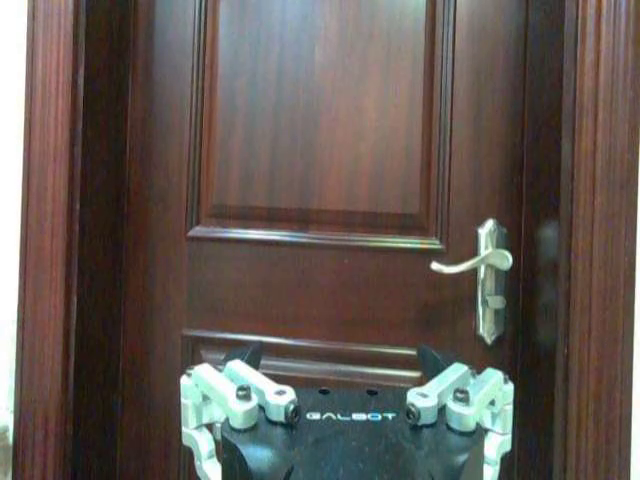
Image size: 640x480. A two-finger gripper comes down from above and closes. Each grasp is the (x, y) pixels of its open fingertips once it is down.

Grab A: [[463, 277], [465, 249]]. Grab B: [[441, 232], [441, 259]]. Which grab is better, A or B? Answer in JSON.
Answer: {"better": "A", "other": "finger_hits_object"}

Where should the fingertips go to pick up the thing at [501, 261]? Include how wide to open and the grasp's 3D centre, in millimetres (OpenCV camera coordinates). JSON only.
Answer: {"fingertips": [[465, 248], [466, 277]], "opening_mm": 35, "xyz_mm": [223, 23, 514]}

